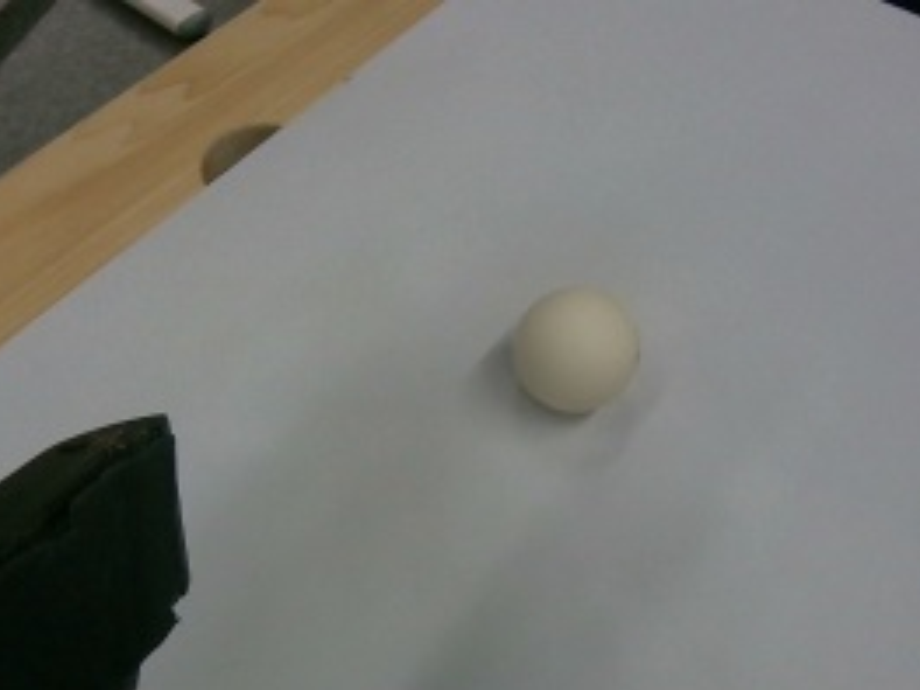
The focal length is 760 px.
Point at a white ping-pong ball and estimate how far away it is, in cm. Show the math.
Position in the image: (575, 341)
Edge pixels: (530, 394), (619, 305)
Span in the image = √((619 - 530)² + (394 - 305)²) = 126 px
Actual span ≈ 3.9 cm
Distance = focal length · actual span / span in the image = 760 · 3.9 / 126 = 23.5 cm
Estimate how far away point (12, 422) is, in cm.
25.4
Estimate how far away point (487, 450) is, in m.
0.252
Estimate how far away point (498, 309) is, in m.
0.280
